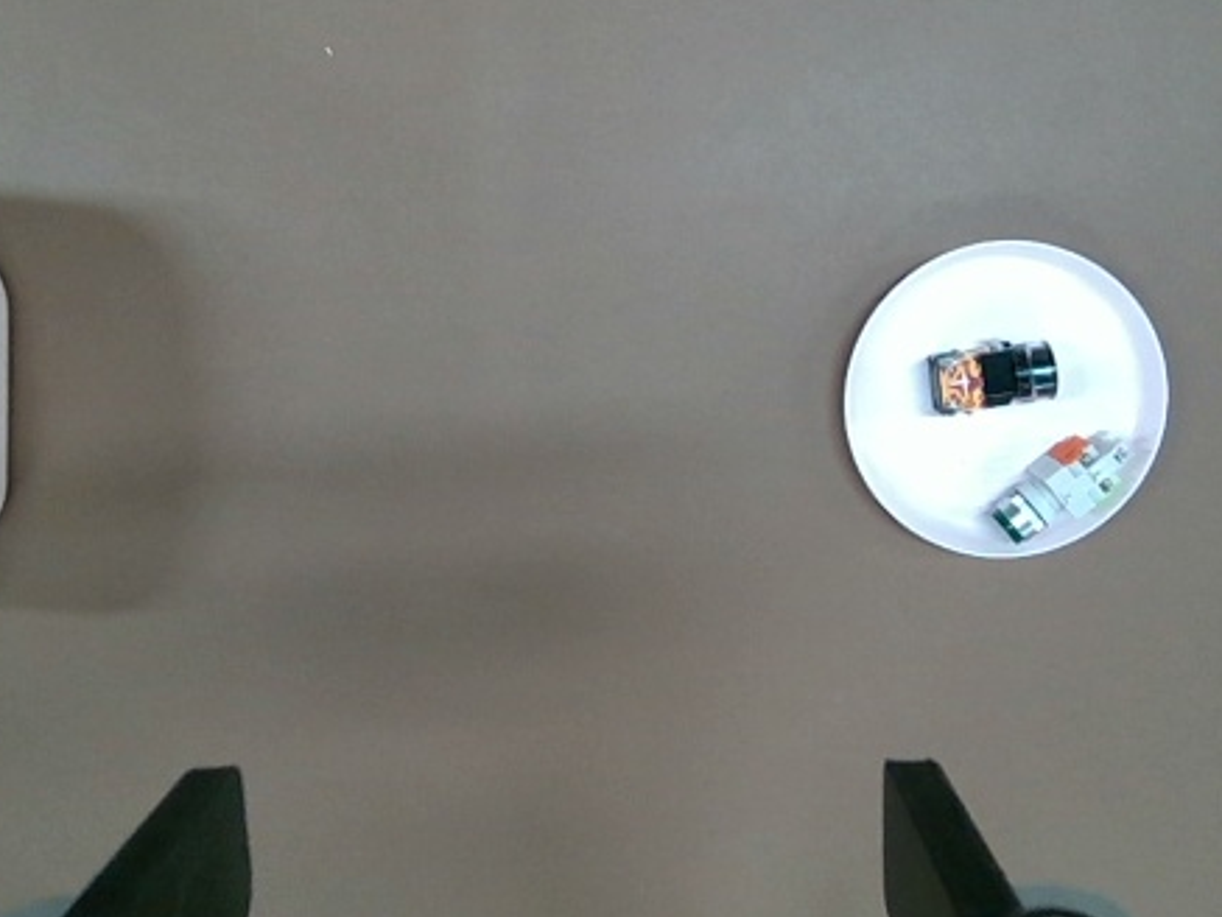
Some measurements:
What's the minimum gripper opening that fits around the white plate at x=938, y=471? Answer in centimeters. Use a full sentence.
Measured across, the white plate at x=938, y=471 comes to 18.5 cm.

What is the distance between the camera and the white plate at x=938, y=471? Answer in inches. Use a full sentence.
The estimated depth of the white plate at x=938, y=471 from the camera is 25.3 in.

